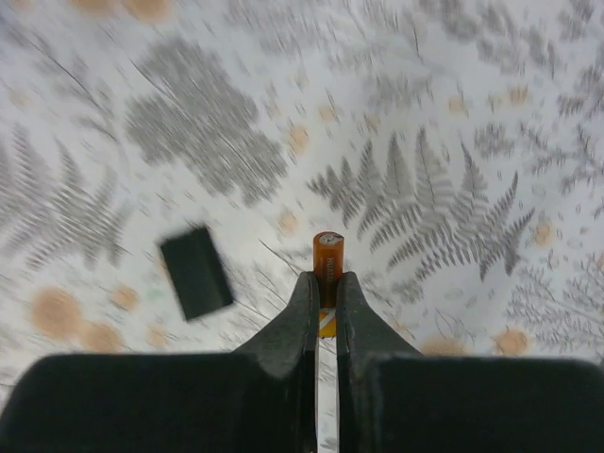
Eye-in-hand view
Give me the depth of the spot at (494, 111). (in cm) Around 27 centimeters
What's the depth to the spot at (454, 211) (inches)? Around 11 inches
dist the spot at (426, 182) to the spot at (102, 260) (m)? Around 0.24 meters
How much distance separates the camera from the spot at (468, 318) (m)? Around 0.28 meters
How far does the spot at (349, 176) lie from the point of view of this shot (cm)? Around 28 centimeters
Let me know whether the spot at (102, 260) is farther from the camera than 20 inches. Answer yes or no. No
